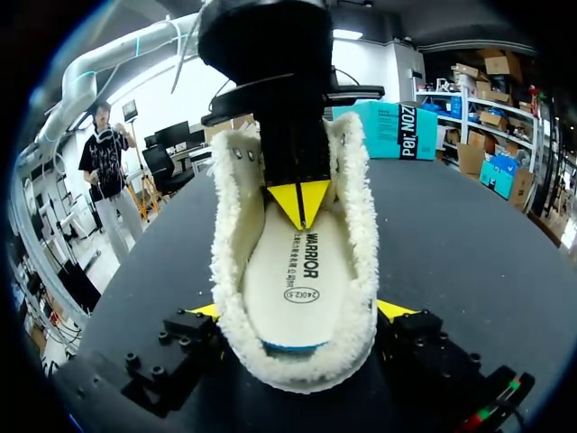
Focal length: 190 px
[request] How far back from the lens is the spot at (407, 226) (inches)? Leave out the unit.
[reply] 6.9
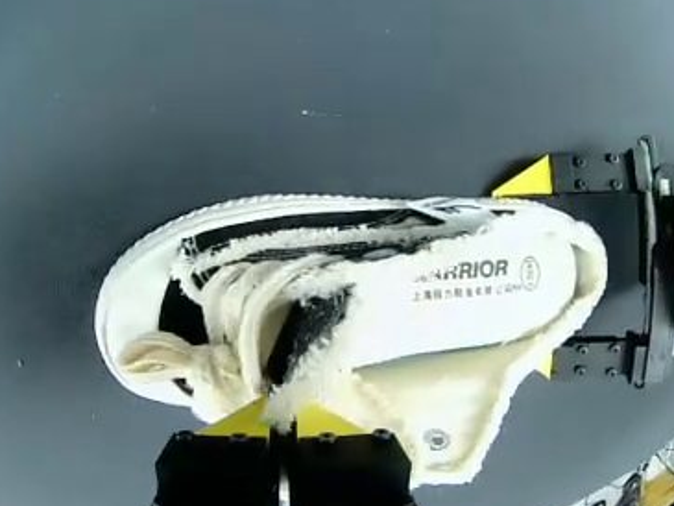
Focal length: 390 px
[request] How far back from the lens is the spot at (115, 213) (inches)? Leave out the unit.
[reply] 7.6
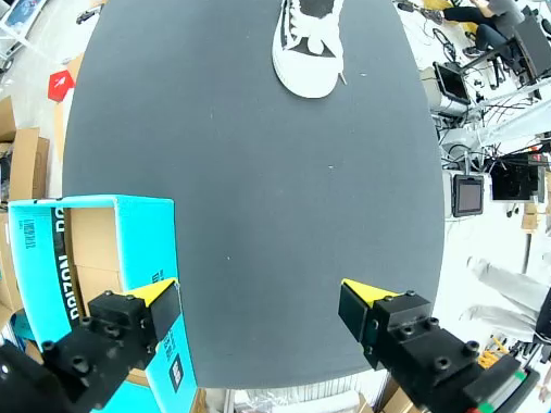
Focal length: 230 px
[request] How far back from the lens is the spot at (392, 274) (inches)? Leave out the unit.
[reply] 13.2
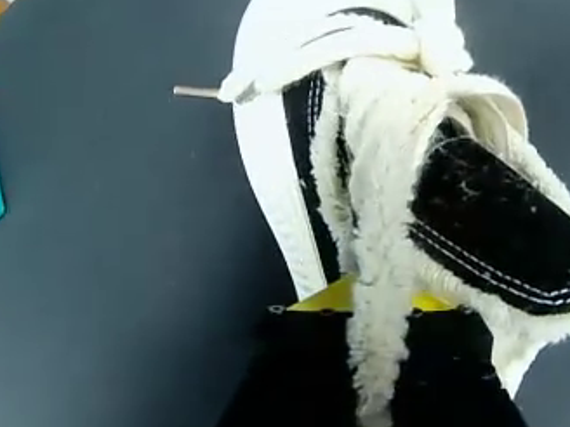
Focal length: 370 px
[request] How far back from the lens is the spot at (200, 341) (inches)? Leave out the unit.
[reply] 8.7
